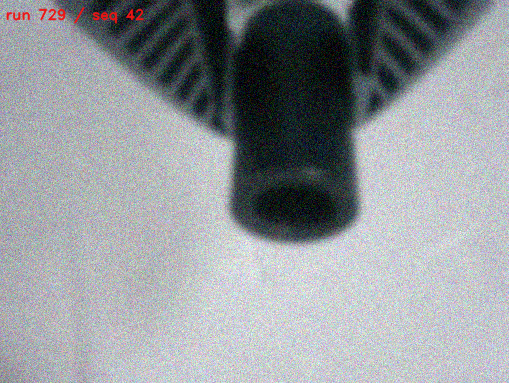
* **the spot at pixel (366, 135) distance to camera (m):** 0.178
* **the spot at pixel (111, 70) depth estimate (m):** 0.157
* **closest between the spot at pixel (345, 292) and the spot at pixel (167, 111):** spot at pixel (167, 111)
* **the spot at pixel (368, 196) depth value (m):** 0.190
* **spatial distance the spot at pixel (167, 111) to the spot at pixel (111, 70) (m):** 0.029
